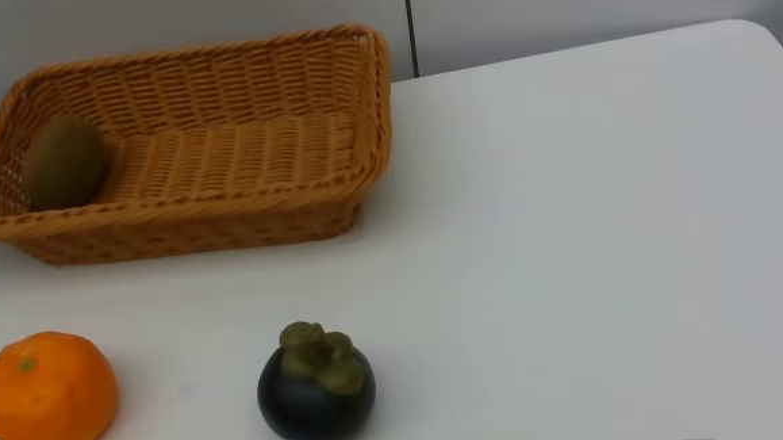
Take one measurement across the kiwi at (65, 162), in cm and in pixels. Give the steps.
Actual size ≈ 6.1 cm
Edge pixels: (23, 162), (107, 162)
Size in the image = 107 − 23 = 84 px
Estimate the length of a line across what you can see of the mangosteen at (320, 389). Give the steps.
Actual size ≈ 5.9 cm
Edge pixels: (268, 363), (369, 414)
Size in the image = √((369 − 268)² + (414 − 363)²) = 113 px
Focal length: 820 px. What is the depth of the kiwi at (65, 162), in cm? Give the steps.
Distance = focal length × actual size / size in the image = 820 × 6.1 / 84 = 59.5 cm
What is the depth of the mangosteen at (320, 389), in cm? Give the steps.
Distance = focal length × actual size / size in the image = 820 × 5.9 / 113 = 42.8 cm
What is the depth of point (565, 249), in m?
0.53
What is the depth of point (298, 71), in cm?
65.7
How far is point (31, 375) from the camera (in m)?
0.45
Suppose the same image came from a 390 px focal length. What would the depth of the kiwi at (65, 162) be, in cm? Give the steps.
Distance = focal length × actual size / size in the image = 390 × 6.1 / 84 = 28.3 cm
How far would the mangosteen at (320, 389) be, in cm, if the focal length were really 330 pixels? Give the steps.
Distance = focal length × actual size / size in the image = 330 × 5.9 / 113 = 17.2 cm
